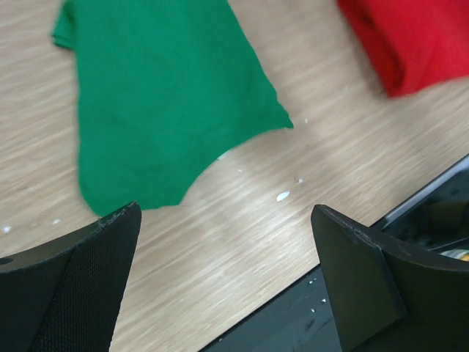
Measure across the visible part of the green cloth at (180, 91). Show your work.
Actual span ~ 22.8 cm
Edges: (78, 110), (265, 76)
Apparent span = sqrt((265 - 78)**2 + (110 - 76)**2) = 190 px
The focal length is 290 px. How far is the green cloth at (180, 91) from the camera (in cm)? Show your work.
Distance = focal length * actual span / apparent span = 290 * 22.8 / 190 = 34.8 cm
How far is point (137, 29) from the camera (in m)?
0.341
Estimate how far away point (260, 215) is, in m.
0.348
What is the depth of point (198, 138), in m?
0.345
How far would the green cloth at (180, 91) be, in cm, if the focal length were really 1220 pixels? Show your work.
Distance = focal length * actual span / apparent span = 1220 * 22.8 / 190 = 146.4 cm
